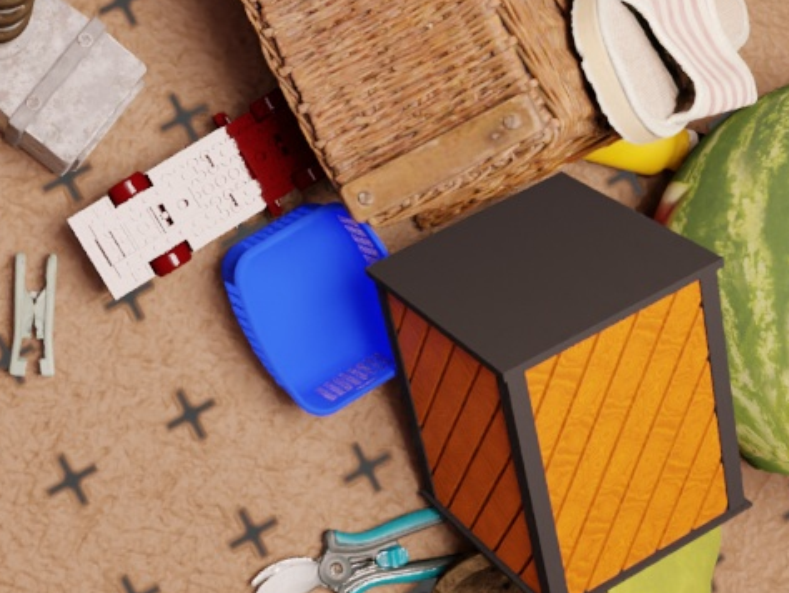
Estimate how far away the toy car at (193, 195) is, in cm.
93.3
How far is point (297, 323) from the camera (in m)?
0.903
